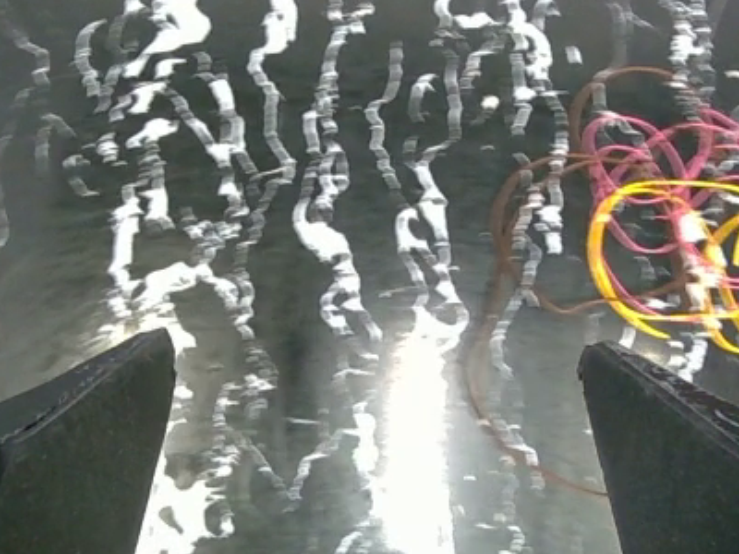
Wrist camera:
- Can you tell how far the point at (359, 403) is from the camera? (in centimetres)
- 37.7 centimetres
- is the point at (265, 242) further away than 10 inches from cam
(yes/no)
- Yes
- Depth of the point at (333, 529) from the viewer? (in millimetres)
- 370 millimetres
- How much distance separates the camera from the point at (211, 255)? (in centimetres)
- 37.3 centimetres
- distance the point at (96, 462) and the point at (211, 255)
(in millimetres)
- 267 millimetres
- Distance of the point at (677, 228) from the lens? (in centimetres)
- 40.8 centimetres
